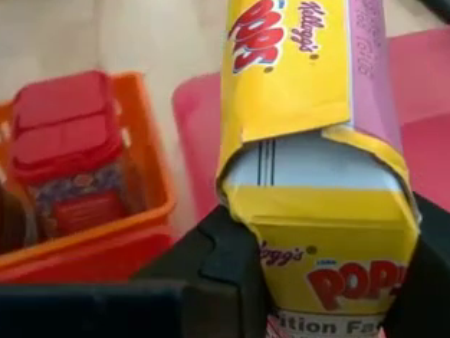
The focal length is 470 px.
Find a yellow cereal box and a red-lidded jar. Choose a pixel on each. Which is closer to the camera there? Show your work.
Yellow cereal box: at (312, 167), depth ≈ 7.9 cm
Red-lidded jar: at (69, 161), depth ≈ 19.4 cm
Compare the depths: 7.9 < 19.4
Closer: yellow cereal box
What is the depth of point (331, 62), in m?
0.088
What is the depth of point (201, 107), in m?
0.256
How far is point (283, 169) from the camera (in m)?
0.080
